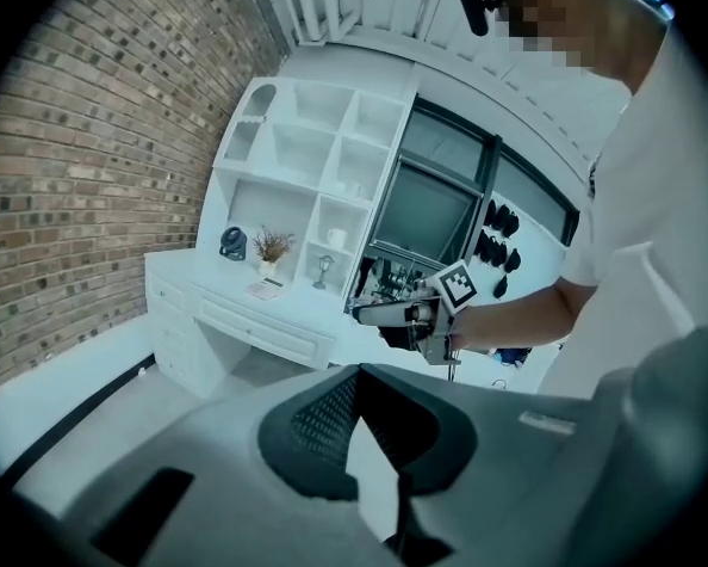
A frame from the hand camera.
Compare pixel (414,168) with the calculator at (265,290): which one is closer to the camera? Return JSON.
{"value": "calculator at (265,290)"}

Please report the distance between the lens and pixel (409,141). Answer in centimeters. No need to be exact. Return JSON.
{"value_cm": 138}

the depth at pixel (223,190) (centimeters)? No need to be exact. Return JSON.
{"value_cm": 94}

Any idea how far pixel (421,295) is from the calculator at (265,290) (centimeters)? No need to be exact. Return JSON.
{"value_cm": 64}

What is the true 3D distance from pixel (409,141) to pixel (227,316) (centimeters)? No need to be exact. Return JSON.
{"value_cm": 193}

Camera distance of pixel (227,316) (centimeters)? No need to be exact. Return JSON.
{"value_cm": 60}

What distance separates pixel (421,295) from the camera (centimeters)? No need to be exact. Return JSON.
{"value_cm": 30}

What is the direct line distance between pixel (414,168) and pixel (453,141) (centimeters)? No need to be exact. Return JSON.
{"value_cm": 61}

